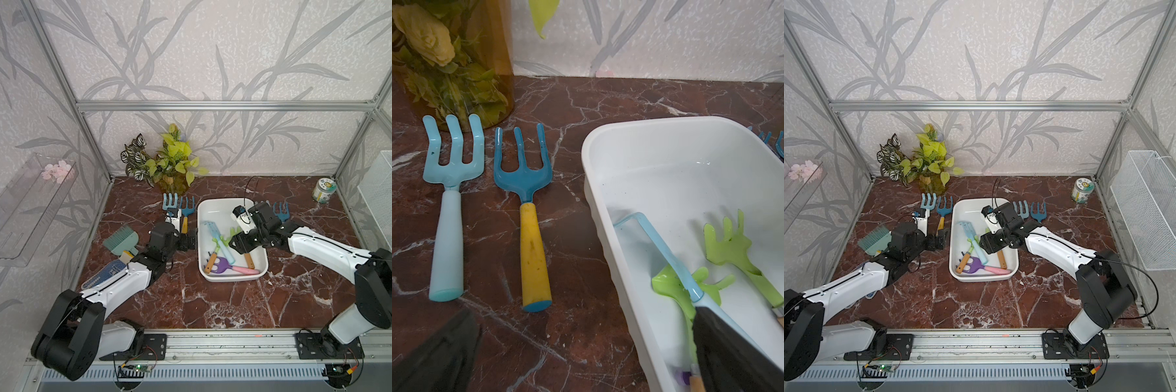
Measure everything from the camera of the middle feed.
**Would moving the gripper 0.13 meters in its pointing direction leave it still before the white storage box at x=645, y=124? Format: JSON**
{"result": true}

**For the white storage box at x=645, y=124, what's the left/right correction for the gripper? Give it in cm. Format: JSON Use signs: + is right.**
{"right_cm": 7.4}

